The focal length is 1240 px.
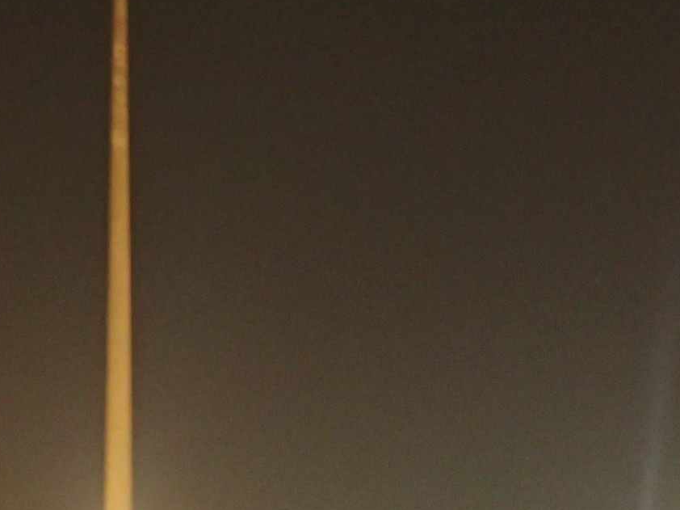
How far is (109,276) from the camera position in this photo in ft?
86.6

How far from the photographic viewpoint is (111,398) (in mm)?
25176

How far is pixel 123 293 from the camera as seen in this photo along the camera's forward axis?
26053 mm

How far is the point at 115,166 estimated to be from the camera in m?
27.1

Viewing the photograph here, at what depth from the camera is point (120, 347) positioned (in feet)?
83.6

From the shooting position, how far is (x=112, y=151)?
89.7ft

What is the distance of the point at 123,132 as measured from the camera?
27520 mm

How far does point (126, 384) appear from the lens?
25188 millimetres
